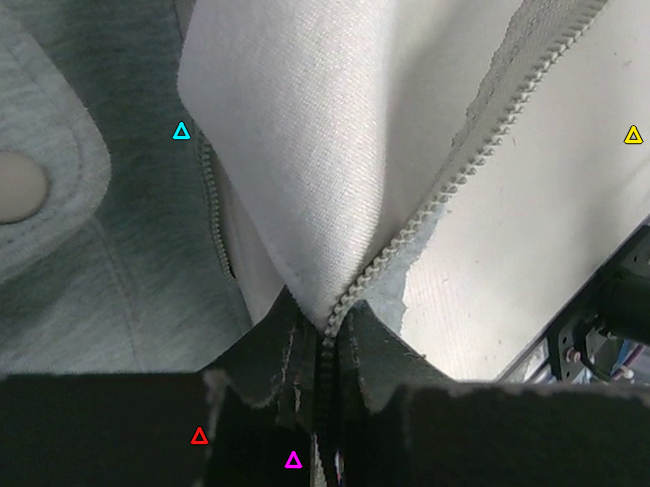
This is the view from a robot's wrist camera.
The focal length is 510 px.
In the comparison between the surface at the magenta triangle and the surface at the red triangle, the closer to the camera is the surface at the red triangle.
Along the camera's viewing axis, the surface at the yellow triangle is 46.6 centimeters out.
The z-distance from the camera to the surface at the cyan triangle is 18.0 centimeters.
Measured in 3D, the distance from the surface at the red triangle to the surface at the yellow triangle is 53.6 centimeters.
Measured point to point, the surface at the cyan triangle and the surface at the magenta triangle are 14.0 centimeters apart.
